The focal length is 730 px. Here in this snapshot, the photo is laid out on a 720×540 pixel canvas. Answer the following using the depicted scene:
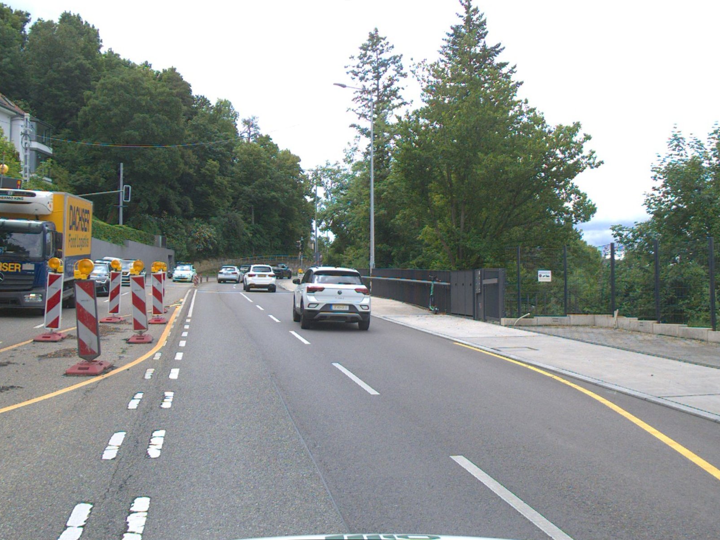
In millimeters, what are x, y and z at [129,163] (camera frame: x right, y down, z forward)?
(-25172, -11141, 78761)

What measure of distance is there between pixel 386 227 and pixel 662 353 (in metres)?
32.2

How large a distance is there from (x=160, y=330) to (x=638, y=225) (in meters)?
14.0

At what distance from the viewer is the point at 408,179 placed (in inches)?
1045

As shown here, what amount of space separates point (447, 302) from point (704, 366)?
1373 cm

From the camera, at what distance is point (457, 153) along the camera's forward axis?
2503cm

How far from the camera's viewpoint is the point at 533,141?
24459 millimetres

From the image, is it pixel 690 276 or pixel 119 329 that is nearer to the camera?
pixel 119 329

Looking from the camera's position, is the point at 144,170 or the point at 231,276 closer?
the point at 231,276

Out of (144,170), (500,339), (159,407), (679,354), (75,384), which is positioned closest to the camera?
(159,407)

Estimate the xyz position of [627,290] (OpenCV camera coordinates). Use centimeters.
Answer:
(744, 53, 2044)

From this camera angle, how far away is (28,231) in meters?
19.2

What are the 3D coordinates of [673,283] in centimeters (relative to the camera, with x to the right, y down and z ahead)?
(877, 37, 2052)

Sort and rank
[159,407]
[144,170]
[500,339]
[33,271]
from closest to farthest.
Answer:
[159,407], [500,339], [33,271], [144,170]

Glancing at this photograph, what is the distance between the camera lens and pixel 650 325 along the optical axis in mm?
18481

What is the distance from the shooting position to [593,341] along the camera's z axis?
16024 mm

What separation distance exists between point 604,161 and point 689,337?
26.7ft

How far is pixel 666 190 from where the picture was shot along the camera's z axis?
21.3 metres

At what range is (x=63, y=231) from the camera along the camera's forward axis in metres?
20.9

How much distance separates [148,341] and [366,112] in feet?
125

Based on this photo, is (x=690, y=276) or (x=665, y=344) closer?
(x=665, y=344)

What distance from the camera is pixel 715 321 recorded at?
17396mm

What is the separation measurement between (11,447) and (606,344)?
12.3 m
